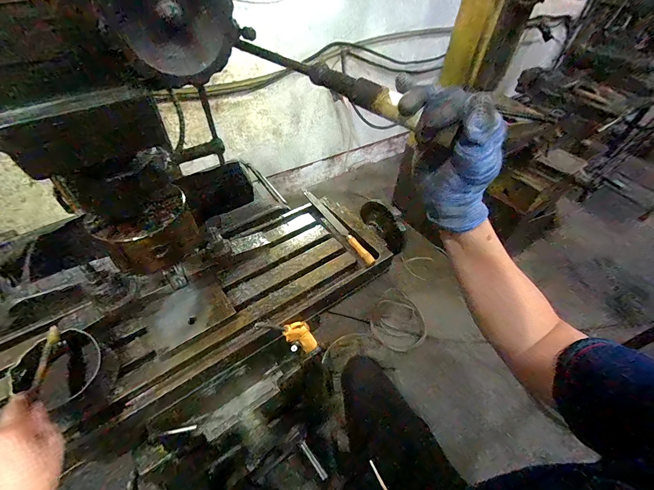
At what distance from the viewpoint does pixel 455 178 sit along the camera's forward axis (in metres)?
0.25

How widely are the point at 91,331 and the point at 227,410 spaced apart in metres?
0.27

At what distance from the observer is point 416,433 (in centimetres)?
61.8

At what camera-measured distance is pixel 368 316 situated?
154.7cm

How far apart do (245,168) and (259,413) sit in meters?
0.56

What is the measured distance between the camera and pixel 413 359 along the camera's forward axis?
4.776 ft

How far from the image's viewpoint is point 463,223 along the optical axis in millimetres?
288

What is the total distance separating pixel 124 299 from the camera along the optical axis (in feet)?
1.54

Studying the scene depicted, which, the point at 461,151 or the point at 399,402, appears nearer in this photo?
the point at 461,151

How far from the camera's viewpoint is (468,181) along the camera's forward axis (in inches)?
9.76

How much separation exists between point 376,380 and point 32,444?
1.909ft

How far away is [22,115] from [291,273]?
1.378 ft

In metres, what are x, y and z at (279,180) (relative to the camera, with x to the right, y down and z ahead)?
(-0.314, -0.432, 2.006)

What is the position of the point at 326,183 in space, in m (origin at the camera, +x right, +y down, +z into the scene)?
(-0.005, -0.462, 2.277)

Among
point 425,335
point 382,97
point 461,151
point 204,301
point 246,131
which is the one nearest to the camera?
point 461,151

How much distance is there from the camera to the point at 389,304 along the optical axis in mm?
1540

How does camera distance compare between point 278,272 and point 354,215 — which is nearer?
point 278,272

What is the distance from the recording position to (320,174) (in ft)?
7.20

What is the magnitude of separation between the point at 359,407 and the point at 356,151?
6.138 ft

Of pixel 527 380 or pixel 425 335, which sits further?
pixel 425 335

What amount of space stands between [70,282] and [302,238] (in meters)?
0.44

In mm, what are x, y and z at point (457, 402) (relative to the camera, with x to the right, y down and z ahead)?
(571, 687, 1315)

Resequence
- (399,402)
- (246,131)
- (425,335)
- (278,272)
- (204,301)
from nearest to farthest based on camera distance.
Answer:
(204,301), (278,272), (399,402), (425,335), (246,131)
